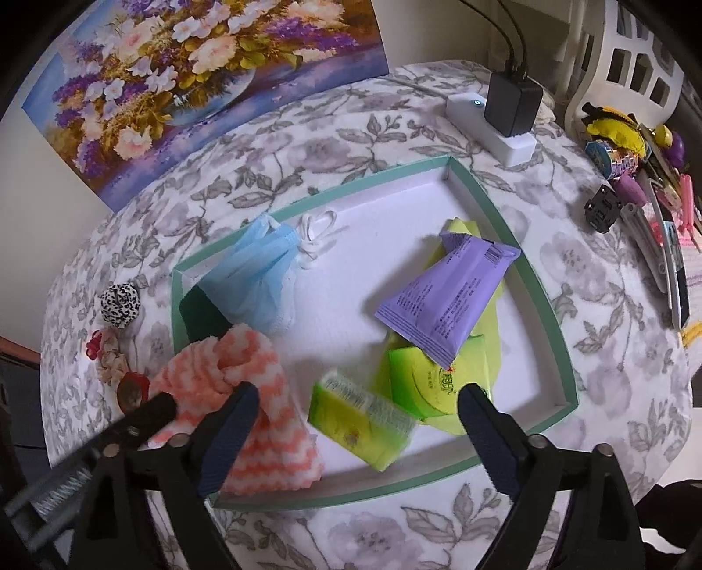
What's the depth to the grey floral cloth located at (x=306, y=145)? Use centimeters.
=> 27.4 centimetres
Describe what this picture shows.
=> A gripper reaches over a table with a floral cloth, where a tray holds several small packages and soft items, with a flower painting behind it and assorted clutter to the right.
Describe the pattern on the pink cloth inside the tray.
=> It has a zigzag pattern of pink and white stripes.
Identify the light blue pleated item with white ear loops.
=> It is a disposable face mask.
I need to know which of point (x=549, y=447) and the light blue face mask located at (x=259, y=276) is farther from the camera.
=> the light blue face mask located at (x=259, y=276)
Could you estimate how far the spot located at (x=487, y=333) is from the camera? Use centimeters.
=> 16.6 centimetres
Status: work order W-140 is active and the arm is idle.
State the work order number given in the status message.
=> Work order W-140.
